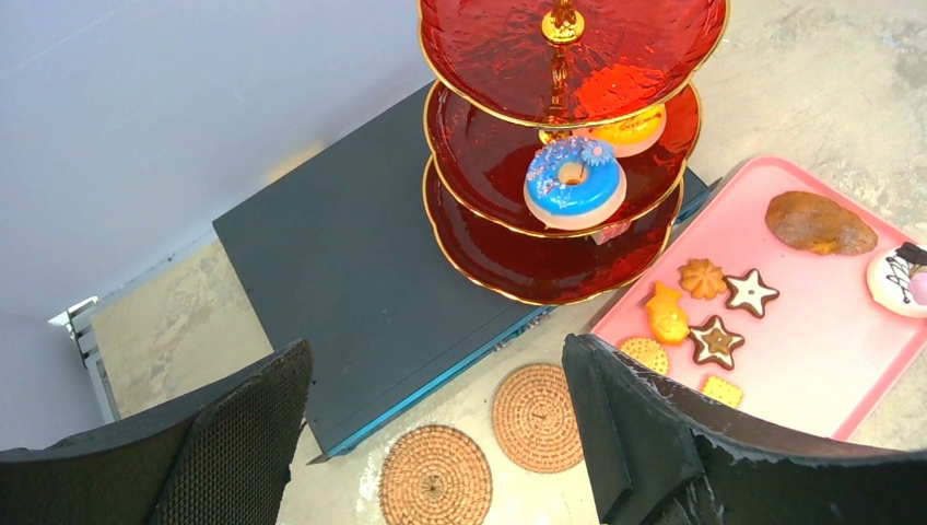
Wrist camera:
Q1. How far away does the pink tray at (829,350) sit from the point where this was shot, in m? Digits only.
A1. 0.431

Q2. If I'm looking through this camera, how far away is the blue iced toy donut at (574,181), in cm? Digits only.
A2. 31.3

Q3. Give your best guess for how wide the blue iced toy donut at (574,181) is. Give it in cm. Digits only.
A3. 6.6

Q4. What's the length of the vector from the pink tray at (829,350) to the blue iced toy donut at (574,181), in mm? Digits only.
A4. 319

